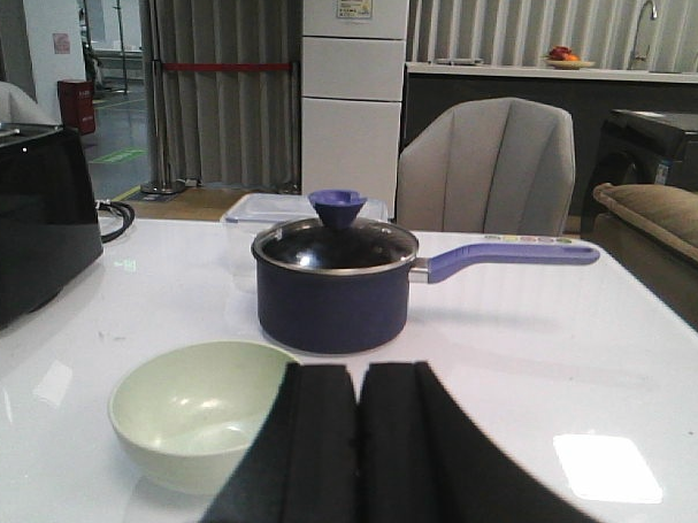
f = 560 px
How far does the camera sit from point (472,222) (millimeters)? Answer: I'd estimate 1635 mm.
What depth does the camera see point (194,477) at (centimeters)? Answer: Maybe 35.0 cm.
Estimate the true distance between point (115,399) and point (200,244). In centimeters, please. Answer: 47.1 cm or so.
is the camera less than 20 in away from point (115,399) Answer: Yes.
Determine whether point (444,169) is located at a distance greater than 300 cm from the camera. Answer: No.
